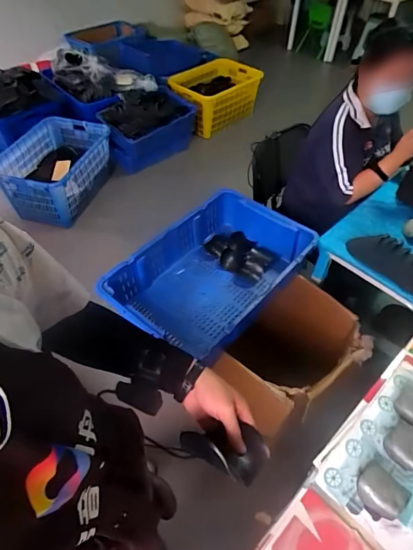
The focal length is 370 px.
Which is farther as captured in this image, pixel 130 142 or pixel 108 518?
pixel 130 142

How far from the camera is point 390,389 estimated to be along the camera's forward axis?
91.8 centimetres

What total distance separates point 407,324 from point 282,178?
90.8 centimetres

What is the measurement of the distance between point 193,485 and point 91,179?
6.642 ft

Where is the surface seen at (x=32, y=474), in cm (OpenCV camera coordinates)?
(-15.1, 17.4, 32.0)

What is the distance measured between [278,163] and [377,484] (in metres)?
1.383

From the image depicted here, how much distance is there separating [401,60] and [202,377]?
1.249 meters

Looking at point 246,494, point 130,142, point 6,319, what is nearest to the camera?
point 6,319

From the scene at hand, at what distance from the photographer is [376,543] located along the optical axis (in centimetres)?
71.3

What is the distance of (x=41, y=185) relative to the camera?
93.53 inches

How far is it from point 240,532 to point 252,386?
667mm

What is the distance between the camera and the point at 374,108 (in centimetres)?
136.6

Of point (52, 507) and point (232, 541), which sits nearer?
point (52, 507)

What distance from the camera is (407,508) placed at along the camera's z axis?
75.5 cm

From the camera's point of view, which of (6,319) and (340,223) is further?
(340,223)

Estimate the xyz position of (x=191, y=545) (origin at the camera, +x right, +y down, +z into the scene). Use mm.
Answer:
(-55, 1005, 1367)

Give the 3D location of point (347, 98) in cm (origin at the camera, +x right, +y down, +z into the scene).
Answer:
(52.4, -65.7, 137.0)

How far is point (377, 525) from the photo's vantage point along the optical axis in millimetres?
730

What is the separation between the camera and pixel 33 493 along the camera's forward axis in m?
0.321

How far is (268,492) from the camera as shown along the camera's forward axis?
1.450 meters

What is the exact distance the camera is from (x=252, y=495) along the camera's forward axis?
4.800ft

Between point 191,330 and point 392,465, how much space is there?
0.662m

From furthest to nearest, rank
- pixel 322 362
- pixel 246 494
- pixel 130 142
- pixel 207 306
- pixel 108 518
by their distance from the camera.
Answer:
1. pixel 130 142
2. pixel 322 362
3. pixel 246 494
4. pixel 207 306
5. pixel 108 518
